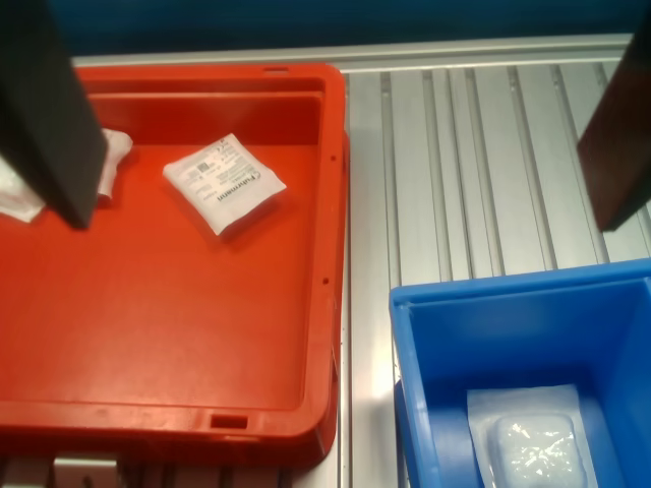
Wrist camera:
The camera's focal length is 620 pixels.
**camera to the red box near (x=204, y=421) distance pls
Report lengths in inches.**
14.1 inches

**Give me the depth of the bandages near (x=225, y=182). Report lengths in inches.**
20.2 inches

**Is pixel (x=369, y=393) or is pixel (x=259, y=107) the farther one from the camera?**
pixel (x=259, y=107)

**Find the distance between the white packet near (x=529, y=447) and the camera. Report lengths in inches.**
14.9 inches

**For this photo, is the blue box near (x=509, y=306) or pixel (x=360, y=466) closer to the camera?**
the blue box near (x=509, y=306)

**Camera distance of pixel (x=285, y=100) in inches?**
20.5 inches

**So how far away from us is pixel (x=582, y=415) in this picture in inches?**
16.5 inches

